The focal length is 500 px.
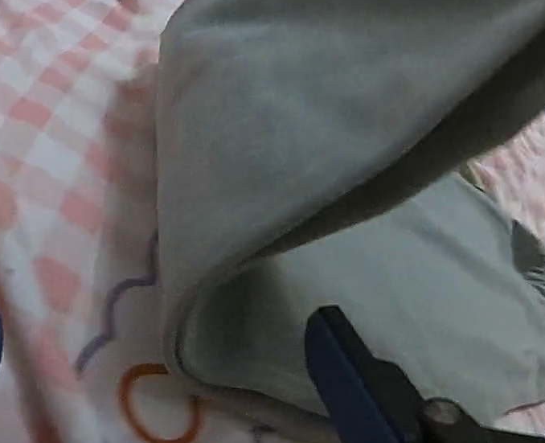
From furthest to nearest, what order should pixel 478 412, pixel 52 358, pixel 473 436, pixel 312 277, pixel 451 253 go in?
pixel 451 253, pixel 478 412, pixel 312 277, pixel 52 358, pixel 473 436

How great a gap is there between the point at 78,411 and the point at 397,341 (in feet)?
0.473

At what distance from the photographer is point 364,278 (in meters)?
0.229

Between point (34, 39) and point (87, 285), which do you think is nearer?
point (87, 285)

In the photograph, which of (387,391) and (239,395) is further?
(239,395)

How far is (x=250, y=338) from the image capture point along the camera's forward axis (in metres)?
0.167

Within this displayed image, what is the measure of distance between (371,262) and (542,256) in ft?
0.873

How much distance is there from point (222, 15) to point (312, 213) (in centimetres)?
10.5

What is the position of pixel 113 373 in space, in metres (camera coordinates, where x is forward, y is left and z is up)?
(0.142, 0.047, -0.048)

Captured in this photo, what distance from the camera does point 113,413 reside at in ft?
0.450

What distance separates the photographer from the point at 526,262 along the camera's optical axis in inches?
16.13

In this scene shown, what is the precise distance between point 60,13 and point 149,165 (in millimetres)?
135

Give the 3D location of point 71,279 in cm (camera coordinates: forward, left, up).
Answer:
(15.0, 6.4, -2.0)

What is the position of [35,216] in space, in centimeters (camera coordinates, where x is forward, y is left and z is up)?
(15.6, 8.1, 0.1)

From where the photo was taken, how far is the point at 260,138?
140 mm

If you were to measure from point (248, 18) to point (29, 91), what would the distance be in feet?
0.338

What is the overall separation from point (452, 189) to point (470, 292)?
0.333 feet

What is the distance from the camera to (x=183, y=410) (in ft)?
0.493

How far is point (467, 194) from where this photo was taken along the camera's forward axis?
37.4 cm

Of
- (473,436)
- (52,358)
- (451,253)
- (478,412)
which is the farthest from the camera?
(451,253)

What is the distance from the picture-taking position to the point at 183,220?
14.5 cm

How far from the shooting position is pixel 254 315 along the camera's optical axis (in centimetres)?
17.4
